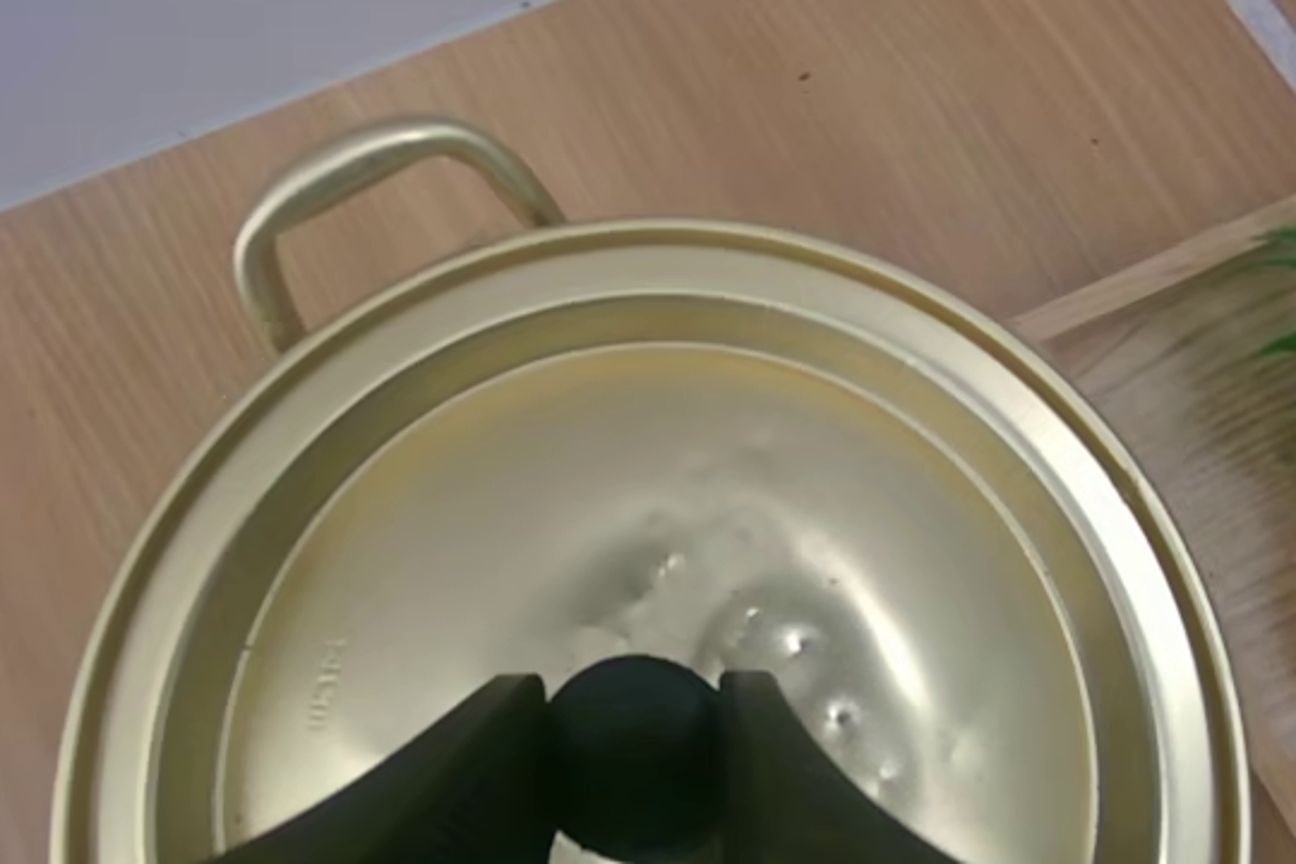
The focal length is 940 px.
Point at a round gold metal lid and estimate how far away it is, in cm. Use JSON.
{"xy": [711, 447], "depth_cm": 15.3}
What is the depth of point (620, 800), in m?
0.12
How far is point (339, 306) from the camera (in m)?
0.24
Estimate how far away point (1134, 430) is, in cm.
22.4
